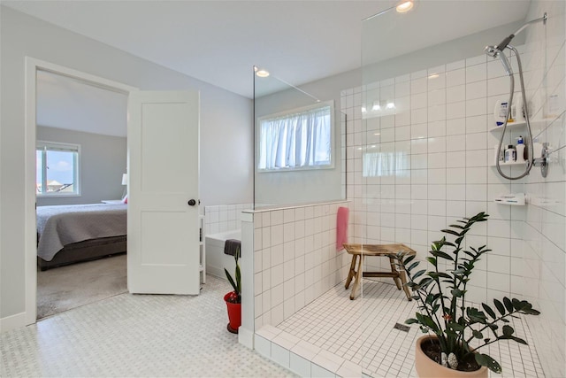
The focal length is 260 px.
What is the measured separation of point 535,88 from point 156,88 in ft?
10.2

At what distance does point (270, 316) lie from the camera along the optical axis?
1787 millimetres

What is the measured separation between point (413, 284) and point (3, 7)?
10.3ft

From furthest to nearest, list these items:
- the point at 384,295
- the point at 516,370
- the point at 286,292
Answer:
the point at 384,295, the point at 286,292, the point at 516,370

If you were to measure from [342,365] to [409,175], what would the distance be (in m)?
1.66

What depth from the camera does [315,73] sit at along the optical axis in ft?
9.96

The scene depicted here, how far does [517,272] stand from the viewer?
6.38 feet

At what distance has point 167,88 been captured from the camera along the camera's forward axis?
2879 mm

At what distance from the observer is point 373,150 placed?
2.52 meters

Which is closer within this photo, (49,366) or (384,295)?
(49,366)

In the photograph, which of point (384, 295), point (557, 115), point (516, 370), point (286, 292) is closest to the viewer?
point (557, 115)

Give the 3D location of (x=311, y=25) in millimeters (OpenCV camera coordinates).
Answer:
(233, -1329, 2137)

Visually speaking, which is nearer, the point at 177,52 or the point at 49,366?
the point at 49,366

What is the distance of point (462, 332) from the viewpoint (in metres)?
1.03

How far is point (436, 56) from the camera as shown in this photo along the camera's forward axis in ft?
7.63

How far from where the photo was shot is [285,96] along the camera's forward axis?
104 inches

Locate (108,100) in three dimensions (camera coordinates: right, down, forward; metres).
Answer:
(-2.72, -1.38, 4.09)

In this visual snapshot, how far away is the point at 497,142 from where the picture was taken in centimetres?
201

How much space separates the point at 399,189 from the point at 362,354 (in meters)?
1.44

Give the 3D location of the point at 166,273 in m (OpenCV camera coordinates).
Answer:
(-1.10, 0.80, 2.50)

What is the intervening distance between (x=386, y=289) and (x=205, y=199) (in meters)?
2.20

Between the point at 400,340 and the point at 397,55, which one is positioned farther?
the point at 397,55

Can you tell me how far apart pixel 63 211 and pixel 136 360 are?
9.64 feet
